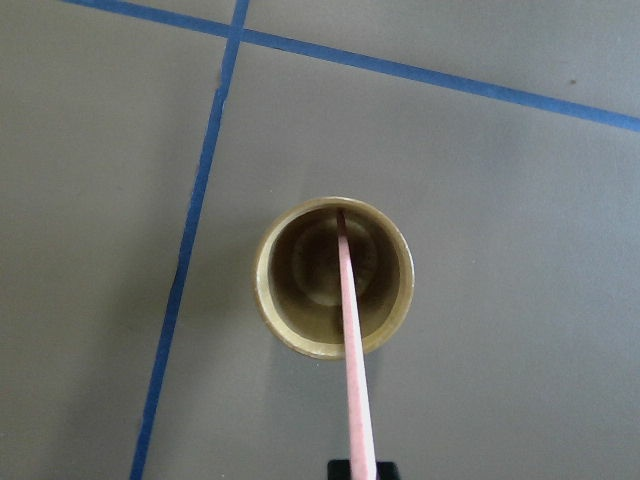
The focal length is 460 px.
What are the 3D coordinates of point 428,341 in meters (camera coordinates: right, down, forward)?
(0.084, 0.081, 0.363)

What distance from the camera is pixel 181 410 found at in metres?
0.370

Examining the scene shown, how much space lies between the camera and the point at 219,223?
14.40 inches

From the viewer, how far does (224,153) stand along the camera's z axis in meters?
0.364

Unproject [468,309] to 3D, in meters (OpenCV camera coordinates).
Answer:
(0.115, 0.056, 0.361)

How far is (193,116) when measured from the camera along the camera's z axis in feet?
1.193

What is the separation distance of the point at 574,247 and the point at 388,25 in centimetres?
22.3

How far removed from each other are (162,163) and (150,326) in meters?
0.130

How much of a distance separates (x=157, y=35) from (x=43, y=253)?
0.196m

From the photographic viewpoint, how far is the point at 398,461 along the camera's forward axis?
1.198 feet

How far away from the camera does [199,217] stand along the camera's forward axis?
1.201 ft

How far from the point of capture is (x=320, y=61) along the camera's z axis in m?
0.359

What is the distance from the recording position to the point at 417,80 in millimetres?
357

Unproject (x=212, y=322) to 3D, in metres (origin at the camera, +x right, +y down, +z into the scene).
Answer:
(-0.087, 0.067, 0.368)

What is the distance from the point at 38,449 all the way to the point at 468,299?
367 millimetres

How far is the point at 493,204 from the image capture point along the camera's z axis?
1.176ft

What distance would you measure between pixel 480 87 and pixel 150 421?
1.213 feet

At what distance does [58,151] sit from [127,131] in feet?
0.191
